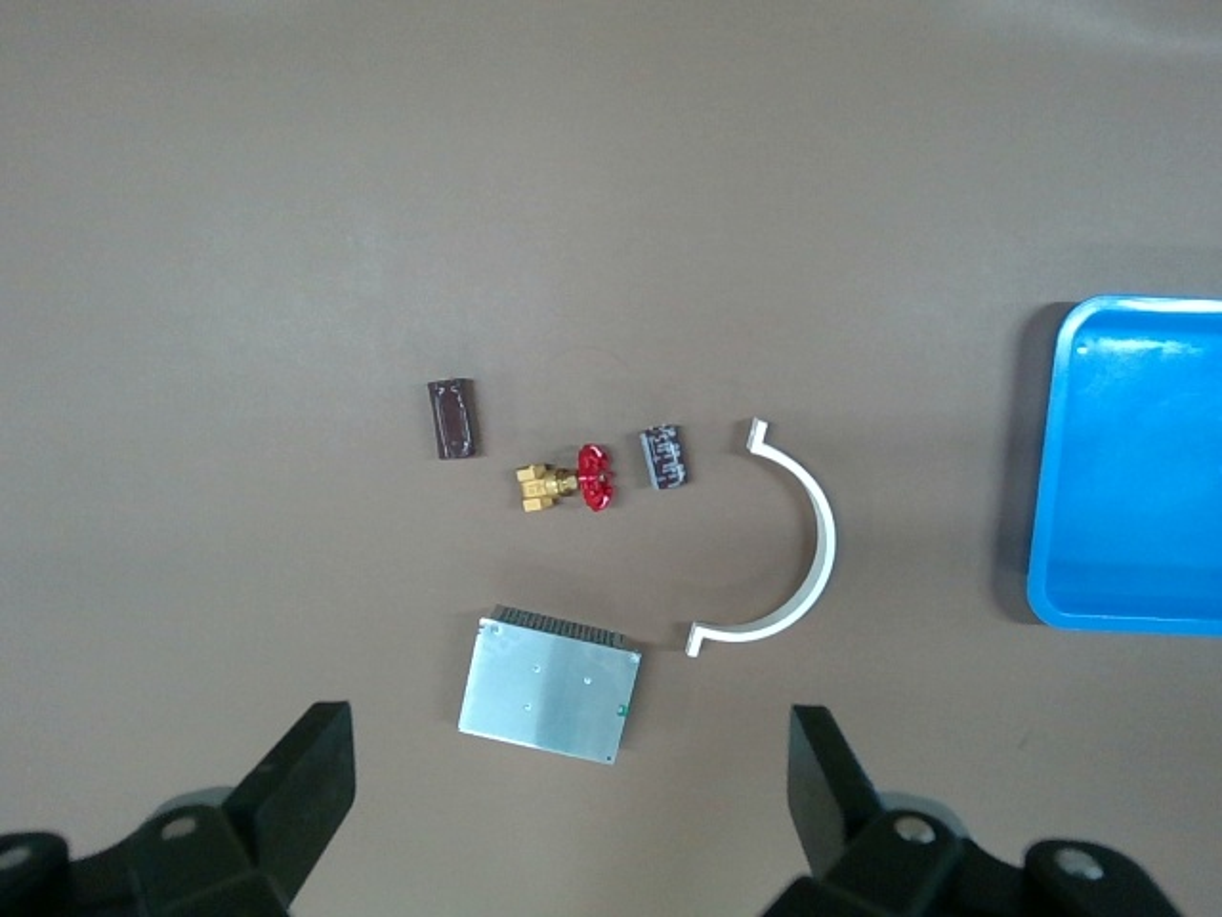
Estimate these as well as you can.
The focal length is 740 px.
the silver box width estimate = 5 inches.
